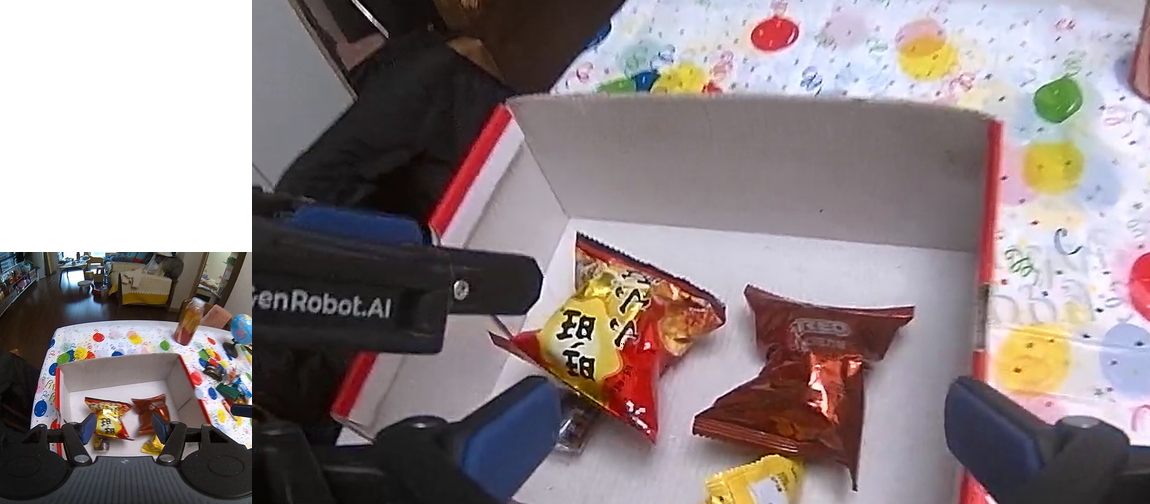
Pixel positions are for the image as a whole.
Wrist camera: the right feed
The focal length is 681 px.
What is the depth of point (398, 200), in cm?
58.7
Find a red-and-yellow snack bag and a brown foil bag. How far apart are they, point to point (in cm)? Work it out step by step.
Red-and-yellow snack bag: pixel (611, 345), depth ≈ 32.2 cm
Brown foil bag: pixel (805, 383), depth ≈ 30.2 cm
Offset in the image plane ≈ 9.4 cm
Depth offset = 32.2 − 30.2 = 2.0 cm
Straight-line distance = √(offset in the image plane² + depth offset²) = √(9.4² + 2.0²) = 9.6 cm
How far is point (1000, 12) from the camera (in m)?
0.514
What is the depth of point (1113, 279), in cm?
35.2
